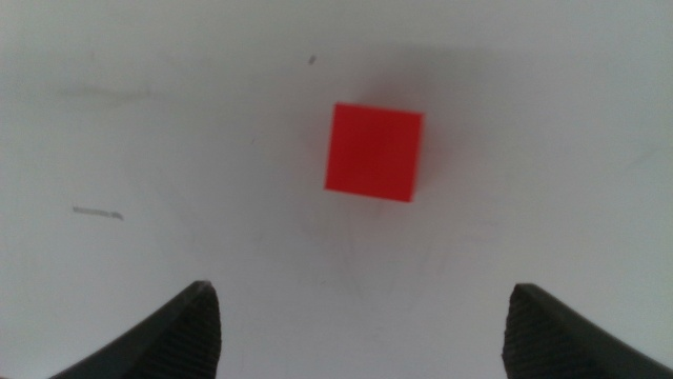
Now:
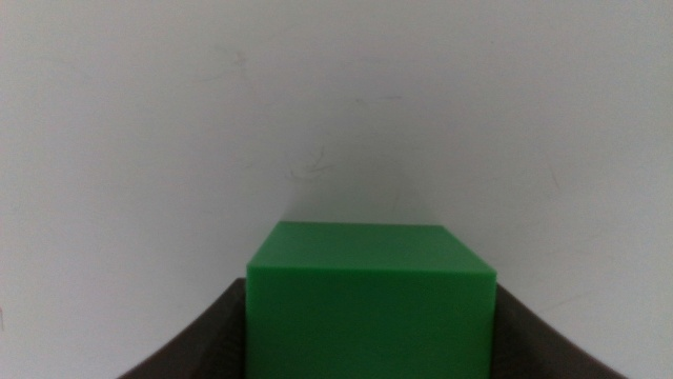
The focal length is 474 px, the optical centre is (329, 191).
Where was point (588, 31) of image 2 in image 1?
out of view
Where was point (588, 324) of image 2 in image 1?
out of view
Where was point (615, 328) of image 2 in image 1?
out of view
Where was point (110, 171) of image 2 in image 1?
out of view
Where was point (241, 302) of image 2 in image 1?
on the gripper
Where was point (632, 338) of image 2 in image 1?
out of view
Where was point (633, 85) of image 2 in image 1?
out of view
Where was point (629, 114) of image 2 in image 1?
out of view
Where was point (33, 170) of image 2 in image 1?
out of view
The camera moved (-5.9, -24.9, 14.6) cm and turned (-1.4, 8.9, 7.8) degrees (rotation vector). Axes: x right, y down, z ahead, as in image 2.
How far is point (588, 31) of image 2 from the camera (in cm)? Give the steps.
Match in image 1: out of view, so can't triangulate
Estimated depth ≈ 13.8 cm
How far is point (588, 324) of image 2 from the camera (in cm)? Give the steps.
Match in image 1: out of view, so can't triangulate
Estimated depth ≈ 14.4 cm
